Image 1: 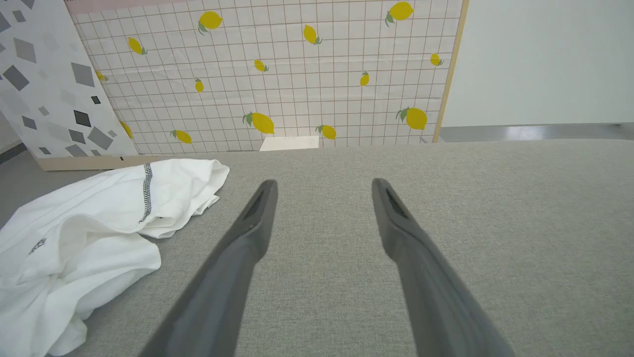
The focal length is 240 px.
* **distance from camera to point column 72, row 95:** 89.1 centimeters.
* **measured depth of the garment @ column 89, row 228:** 23.6 centimeters.
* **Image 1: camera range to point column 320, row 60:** 81.6 centimeters.
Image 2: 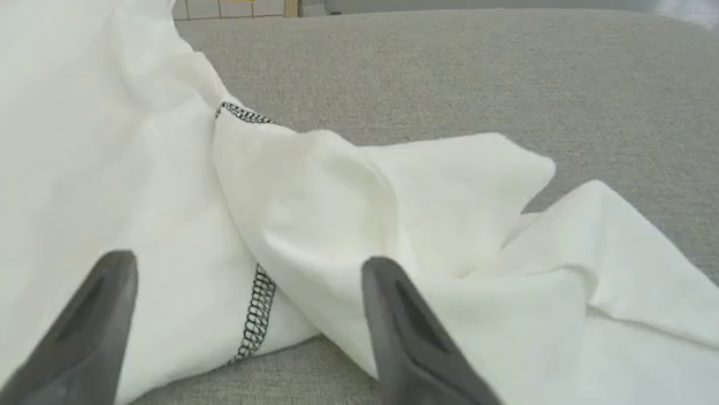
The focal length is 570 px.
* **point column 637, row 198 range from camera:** 26.2 centimeters.
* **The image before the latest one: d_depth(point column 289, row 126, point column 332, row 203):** 64.3 centimeters.
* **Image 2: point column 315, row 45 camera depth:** 33.3 centimeters.
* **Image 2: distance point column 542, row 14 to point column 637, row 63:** 7.0 centimeters.
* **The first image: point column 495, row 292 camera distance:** 20.8 centimeters.
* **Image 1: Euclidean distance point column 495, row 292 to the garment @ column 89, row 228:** 39.3 centimeters.
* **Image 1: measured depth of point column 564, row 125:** 108.4 centimeters.
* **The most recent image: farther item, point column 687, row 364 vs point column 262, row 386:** Point column 687, row 364.
